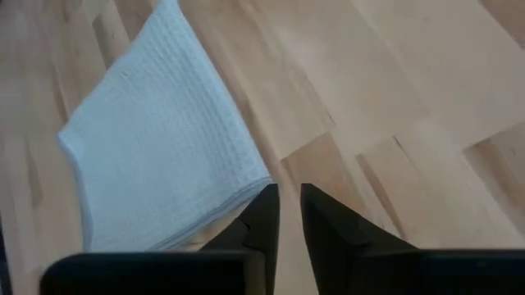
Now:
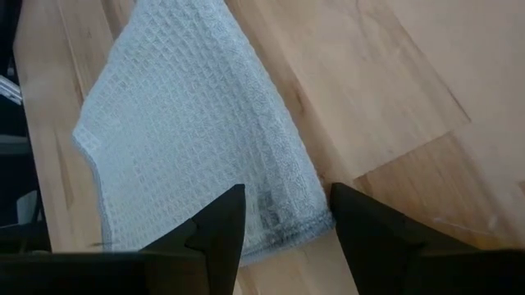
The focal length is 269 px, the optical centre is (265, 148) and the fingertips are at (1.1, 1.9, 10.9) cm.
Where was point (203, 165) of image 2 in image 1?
[182, 156]
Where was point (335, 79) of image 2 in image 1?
[271, 102]
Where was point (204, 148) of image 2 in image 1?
[183, 144]
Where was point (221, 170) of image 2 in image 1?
[197, 158]
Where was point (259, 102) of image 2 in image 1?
[225, 114]
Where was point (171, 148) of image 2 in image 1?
[155, 146]
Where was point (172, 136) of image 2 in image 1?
[157, 136]
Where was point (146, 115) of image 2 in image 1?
[134, 121]
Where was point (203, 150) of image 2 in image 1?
[182, 145]
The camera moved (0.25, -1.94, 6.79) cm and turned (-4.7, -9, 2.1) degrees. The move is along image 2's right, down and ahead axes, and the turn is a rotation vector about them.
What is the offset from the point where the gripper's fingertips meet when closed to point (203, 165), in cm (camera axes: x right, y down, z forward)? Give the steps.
In image 1: (182, 156)
Lens distortion: small
Without the rotation = (182, 156) rotated by (4.7, 9, -2.1) degrees = (226, 136)
Disparity in y = 136 - 165 = -29 px
Pixels from centre = 136 - 148 = -12 px
Depth = (focal length * move down - pixels from centre * move ahead) / disparity = (269 * (-1.94) - (-12) * 6.79) / (-29) = (-521.86 - (-81.48)) / (-29) = -440.38 / (-29) = 15.2 cm
Right of the camera = (x - centre x) * depth / focal length = (203 - 265) * 15.2 / 269 = -3.5 cm
Down from the camera = (y - centre y) * depth / focal length = (165 - 148) * 15.2 / 269 = 1.0 cm
From the fingertips = (right, down, depth) - fingertips = (-3.5, 1.0, 15.2) - (1.1, 1.9, 10.9) = (-4.6, -0.9, 4.3) cm
Between the fingers? no
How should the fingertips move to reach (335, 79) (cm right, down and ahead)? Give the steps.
In image 1: (271, 102)
Lens distortion: small
Without the rotation = (271, 102) rotated by (4.7, 9, -2.1) degrees = (312, 77)
Disparity in x = 312 - 335 = -23 px
Pixels from centre = 312 - 265 = 47 px
Depth = (focal length * move right - pixels from centre * move ahead) / disparity = (269 * 0.25 - 47 * 6.79) / (-23) = (67.25 - 319.13) / (-23) = -251.88 / (-23) = 11.0 cm
Right of the camera = (x - centre x) * depth / focal length = (335 - 265) * 11.0 / 269 = 2.9 cm
Down from the camera = (y - centre y) * depth / focal length = (79 - 148) * 11.0 / 269 = -2.8 cm
From the fingertips = (right, down, depth) - fingertips = (2.9, -2.8, 11.0) - (1.1, 1.9, 10.9) = (1.8, -4.7, 0.1) cm
Between the fingers? no
